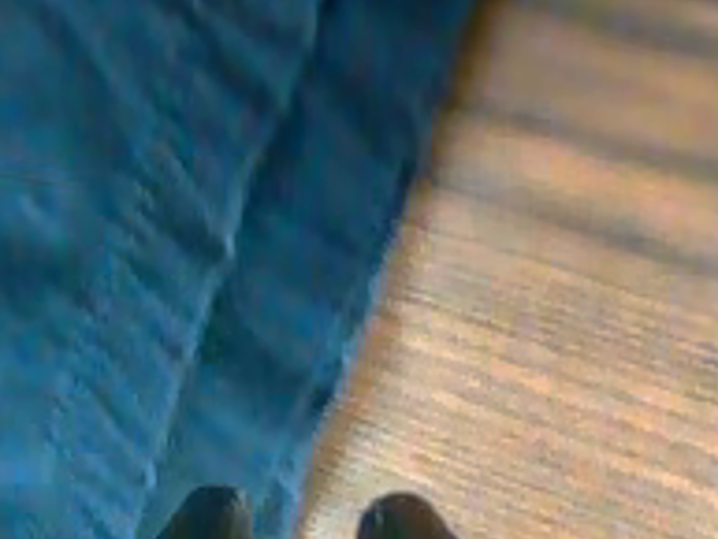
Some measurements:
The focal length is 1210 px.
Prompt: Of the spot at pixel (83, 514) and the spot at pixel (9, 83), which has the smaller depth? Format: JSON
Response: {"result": "spot at pixel (9, 83)"}

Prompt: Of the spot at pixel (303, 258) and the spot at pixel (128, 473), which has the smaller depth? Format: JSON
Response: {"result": "spot at pixel (303, 258)"}

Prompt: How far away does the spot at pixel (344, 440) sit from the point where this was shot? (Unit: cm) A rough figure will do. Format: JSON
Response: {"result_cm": 13}

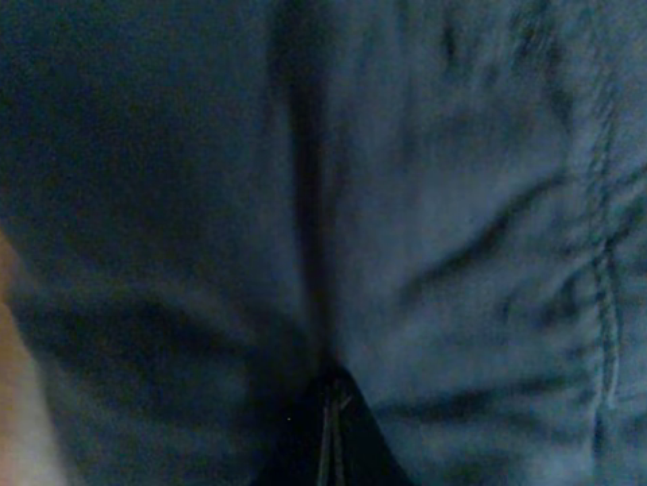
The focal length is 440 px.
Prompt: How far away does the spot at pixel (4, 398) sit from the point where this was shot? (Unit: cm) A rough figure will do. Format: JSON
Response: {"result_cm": 15}

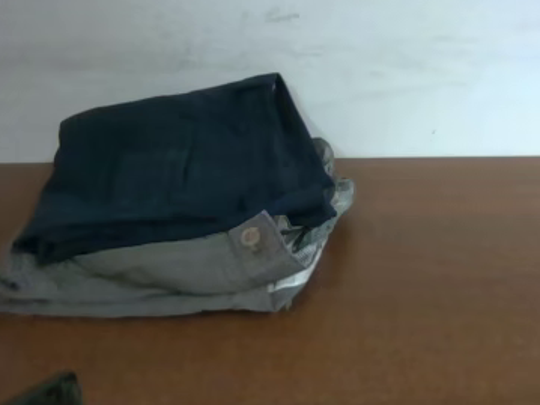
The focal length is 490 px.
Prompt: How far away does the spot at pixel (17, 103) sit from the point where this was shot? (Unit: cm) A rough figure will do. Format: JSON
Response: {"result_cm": 63}

